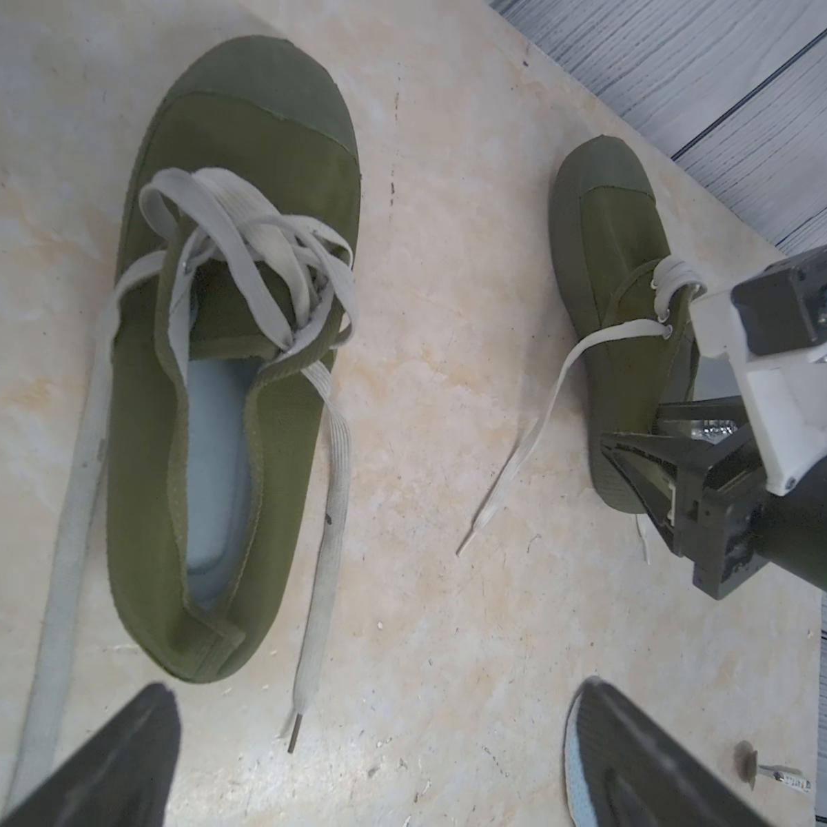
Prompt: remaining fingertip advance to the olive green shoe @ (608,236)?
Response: 28.3 cm

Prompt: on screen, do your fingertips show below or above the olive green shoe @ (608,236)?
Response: Below

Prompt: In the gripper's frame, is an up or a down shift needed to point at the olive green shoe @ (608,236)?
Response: Up

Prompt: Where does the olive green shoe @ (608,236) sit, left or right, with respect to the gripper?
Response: Right

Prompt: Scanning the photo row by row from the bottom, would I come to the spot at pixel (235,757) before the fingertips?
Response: Yes

